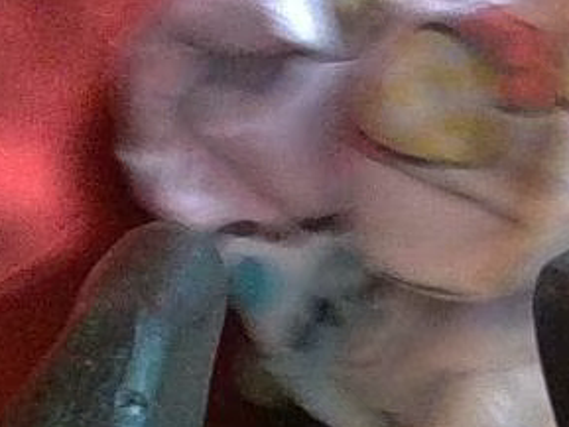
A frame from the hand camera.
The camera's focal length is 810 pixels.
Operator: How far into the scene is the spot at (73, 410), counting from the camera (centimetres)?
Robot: 6.4
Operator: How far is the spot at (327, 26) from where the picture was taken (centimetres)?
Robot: 35.5
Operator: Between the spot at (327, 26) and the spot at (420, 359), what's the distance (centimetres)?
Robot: 15.2
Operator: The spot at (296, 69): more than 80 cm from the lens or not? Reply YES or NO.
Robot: NO.
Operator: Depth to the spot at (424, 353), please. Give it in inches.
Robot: 13.3
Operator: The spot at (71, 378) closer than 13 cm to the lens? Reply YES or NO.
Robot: YES.
